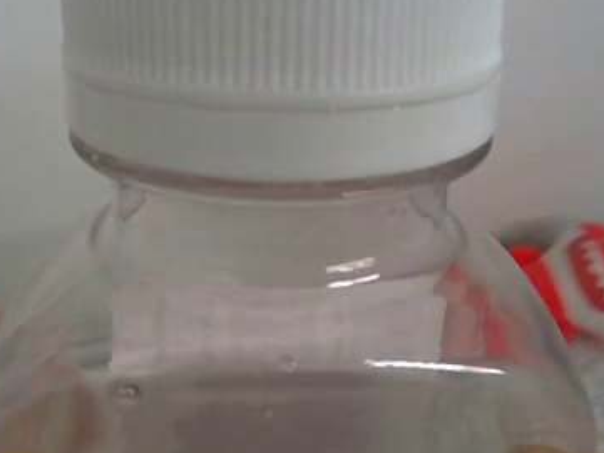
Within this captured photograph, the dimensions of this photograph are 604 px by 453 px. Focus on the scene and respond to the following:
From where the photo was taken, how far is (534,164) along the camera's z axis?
2.453 ft

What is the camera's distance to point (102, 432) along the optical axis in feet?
0.199

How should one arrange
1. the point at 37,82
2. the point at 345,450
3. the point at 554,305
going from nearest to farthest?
1. the point at 345,450
2. the point at 37,82
3. the point at 554,305

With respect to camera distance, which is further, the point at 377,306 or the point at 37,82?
the point at 37,82

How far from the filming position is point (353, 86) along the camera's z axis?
0.205ft

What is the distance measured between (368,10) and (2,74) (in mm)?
517

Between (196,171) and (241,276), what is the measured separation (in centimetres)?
1.2

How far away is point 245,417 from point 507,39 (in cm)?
62.5

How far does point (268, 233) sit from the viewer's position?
0.225 ft

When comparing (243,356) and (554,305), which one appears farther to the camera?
(554,305)

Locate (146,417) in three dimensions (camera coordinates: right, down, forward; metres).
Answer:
(-0.015, 0.018, 0.061)

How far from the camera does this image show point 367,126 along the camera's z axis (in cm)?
6.4

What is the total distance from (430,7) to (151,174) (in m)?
0.032

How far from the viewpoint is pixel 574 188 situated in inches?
31.43

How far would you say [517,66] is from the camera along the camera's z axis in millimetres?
648

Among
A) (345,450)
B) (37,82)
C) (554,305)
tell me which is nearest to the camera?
(345,450)

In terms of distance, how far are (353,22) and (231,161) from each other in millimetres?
17

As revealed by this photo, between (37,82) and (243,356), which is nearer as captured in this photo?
(243,356)

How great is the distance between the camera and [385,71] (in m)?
0.063

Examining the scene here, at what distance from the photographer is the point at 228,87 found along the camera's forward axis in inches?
2.44

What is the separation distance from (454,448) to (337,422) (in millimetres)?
12

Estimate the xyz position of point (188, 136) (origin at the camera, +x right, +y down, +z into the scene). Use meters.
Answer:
(-0.011, -0.009, 0.064)

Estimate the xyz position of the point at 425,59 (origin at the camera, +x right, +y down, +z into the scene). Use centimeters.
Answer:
(1.2, -1.6, 6.5)
